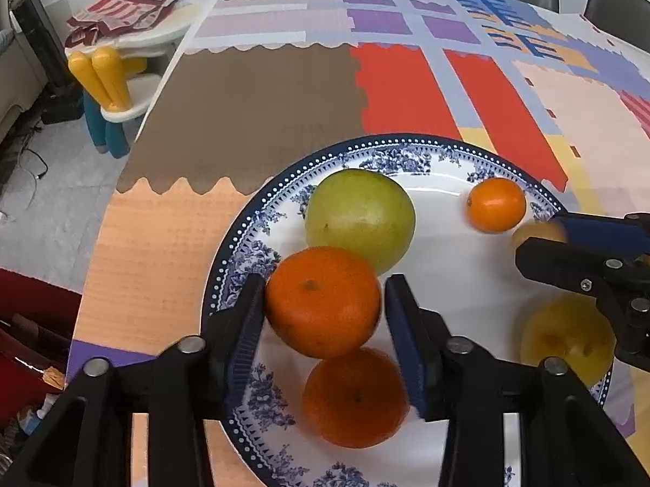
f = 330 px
Was the camera aimed too far left to have the plate seen at 460,271 centred?
[1] no [2] yes
[2] yes
Would pulling the plate seen at 460,271 to the right bring it closer to the centre of the photo?
[1] no [2] yes
[1] no
